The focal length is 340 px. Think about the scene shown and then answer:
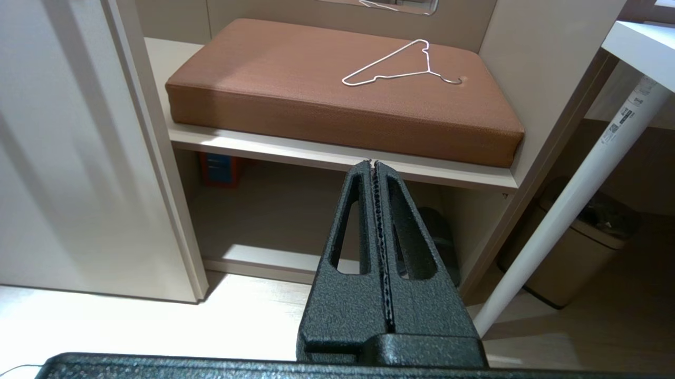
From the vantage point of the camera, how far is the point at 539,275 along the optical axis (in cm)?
91.7

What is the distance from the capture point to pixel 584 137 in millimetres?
596

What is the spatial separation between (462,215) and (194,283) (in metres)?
0.677

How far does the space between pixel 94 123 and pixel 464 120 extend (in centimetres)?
61.4

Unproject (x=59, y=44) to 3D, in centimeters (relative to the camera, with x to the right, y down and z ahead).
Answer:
(-36.5, -19.0, 44.2)

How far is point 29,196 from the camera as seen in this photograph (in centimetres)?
62.1

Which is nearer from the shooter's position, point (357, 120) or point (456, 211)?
point (357, 120)

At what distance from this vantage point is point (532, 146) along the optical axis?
0.600 m

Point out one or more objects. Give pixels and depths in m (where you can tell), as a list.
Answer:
- brown cushion [296,79]: 0.670 m
- white wire hanger [403,66]

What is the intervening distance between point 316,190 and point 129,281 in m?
0.548

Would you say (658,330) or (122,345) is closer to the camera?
(122,345)

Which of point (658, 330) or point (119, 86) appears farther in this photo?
point (658, 330)

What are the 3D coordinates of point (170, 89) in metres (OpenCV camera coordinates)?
(-0.315, -0.189, 0.632)

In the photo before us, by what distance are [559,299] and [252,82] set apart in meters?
0.938

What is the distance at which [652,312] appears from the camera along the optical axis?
0.956 meters

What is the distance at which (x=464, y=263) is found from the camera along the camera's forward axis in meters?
0.832

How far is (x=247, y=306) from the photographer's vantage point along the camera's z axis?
847mm

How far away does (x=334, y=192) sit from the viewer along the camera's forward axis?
1.083 metres
